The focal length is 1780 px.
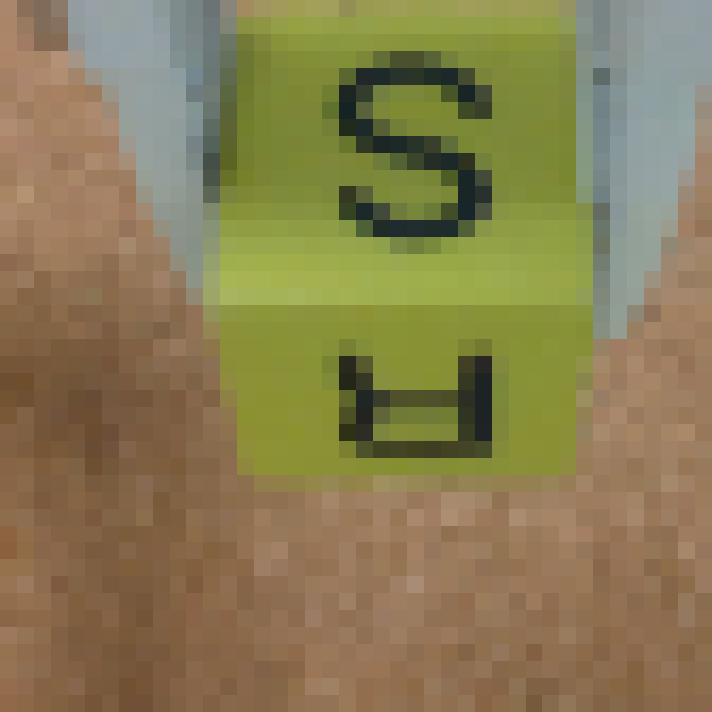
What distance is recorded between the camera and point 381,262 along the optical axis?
16.8cm

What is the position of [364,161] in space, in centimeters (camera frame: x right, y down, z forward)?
(0.1, -1.9, 17.4)

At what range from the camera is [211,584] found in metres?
0.358

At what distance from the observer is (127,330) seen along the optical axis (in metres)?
0.389

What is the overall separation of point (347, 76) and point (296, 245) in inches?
0.82

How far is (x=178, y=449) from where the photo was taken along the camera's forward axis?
0.374m

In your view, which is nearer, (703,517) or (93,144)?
(703,517)

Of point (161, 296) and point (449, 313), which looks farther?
point (161, 296)

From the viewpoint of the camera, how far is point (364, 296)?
0.547ft

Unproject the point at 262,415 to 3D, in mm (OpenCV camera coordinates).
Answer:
(-10, 6, 186)

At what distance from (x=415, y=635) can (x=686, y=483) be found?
0.064 meters

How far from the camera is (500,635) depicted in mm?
349

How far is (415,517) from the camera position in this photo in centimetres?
36.3

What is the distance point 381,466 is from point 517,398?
2.1cm

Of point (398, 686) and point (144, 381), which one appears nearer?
point (398, 686)

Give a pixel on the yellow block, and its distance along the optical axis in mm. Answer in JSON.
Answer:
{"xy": [381, 228], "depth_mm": 170}

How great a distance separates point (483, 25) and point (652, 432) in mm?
201

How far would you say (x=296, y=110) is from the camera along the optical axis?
0.585ft
